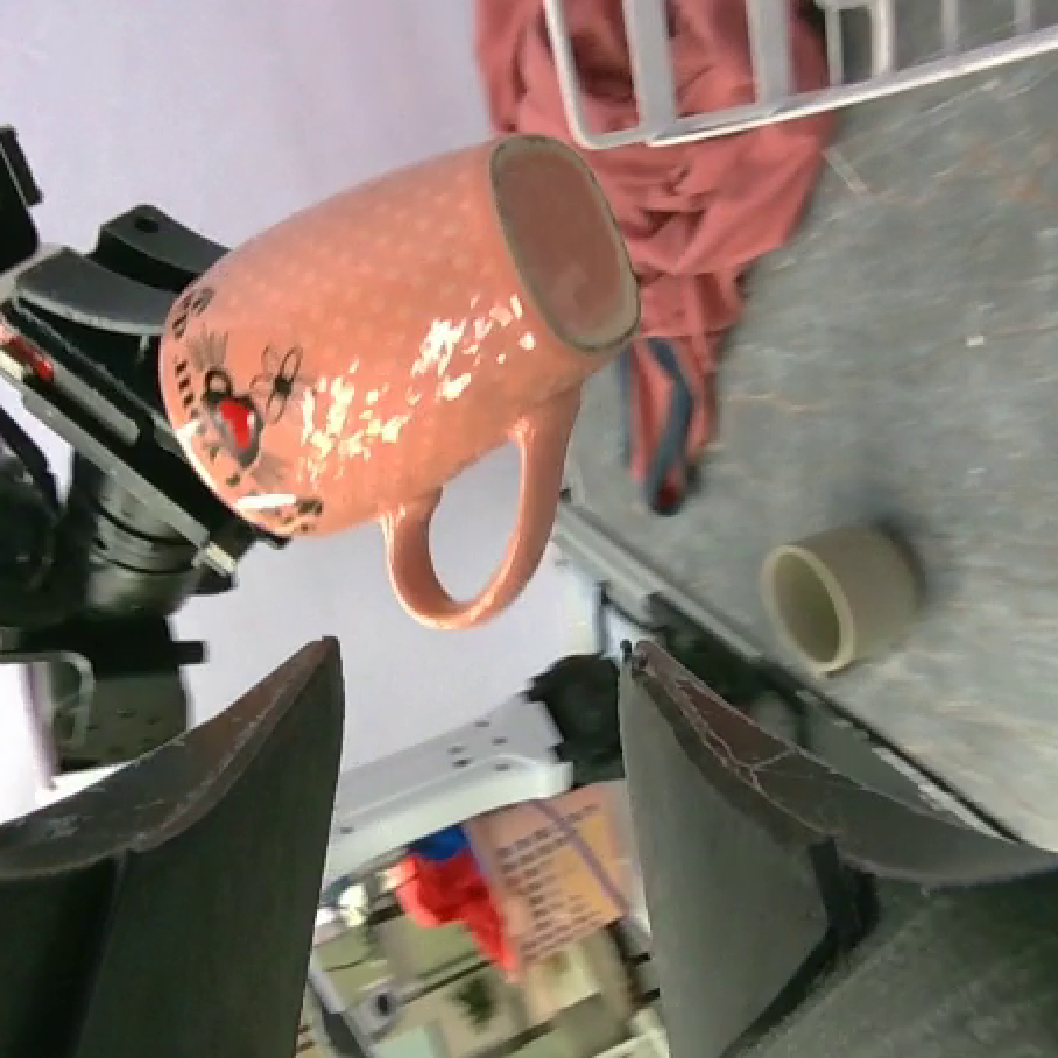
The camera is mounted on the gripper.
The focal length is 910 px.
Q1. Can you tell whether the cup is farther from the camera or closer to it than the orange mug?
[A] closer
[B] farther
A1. [B]

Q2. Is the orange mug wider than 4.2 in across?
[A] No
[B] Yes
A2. [A]

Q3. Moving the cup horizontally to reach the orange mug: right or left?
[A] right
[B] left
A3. [B]

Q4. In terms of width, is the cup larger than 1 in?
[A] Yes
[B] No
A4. [A]

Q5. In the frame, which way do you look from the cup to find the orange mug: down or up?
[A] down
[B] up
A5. [B]

